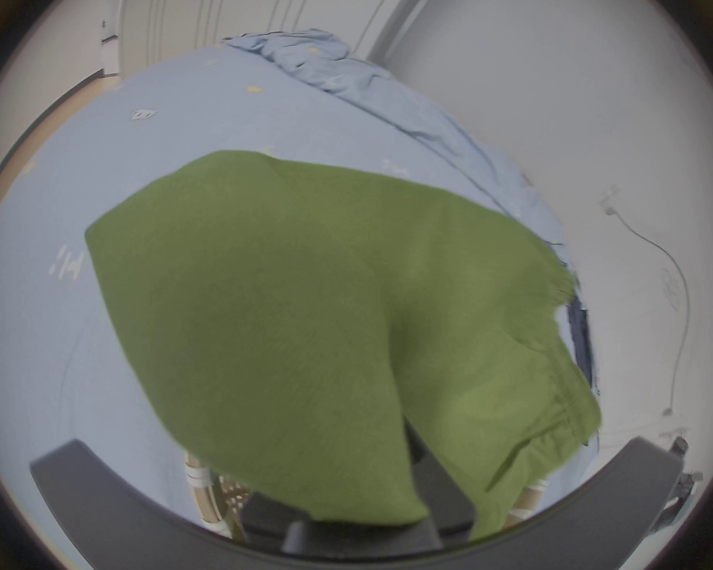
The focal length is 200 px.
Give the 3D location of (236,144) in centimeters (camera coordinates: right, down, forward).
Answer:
(-14.5, -16.9, 19.0)

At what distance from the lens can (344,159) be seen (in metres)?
0.256

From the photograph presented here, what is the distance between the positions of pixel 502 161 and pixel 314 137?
0.736m

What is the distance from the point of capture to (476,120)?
1027 mm

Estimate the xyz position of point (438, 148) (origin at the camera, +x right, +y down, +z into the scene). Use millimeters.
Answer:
(205, -339, 423)

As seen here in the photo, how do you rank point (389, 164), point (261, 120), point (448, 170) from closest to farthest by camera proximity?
point (261, 120) < point (389, 164) < point (448, 170)

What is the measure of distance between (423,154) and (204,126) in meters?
0.406

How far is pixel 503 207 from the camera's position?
1.622 feet

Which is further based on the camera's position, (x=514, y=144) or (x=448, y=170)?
(x=514, y=144)

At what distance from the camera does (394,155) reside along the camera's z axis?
32.2 centimetres

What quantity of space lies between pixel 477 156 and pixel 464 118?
1058 mm

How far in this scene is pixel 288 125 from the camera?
0.241 m

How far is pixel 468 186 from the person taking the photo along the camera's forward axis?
0.431 meters

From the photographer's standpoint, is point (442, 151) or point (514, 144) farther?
point (514, 144)

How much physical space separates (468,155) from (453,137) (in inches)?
2.54

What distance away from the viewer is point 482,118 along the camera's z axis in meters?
0.998

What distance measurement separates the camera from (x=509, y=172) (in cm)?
56.7

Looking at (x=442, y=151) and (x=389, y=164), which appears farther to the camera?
(x=442, y=151)

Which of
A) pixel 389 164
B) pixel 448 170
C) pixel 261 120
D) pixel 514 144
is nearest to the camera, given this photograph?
pixel 261 120

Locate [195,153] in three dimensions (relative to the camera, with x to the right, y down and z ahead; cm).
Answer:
(-18.1, -14.8, 16.3)

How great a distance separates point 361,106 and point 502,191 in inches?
18.36

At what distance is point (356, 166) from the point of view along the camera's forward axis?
262 millimetres

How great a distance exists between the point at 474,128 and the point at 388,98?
1220mm
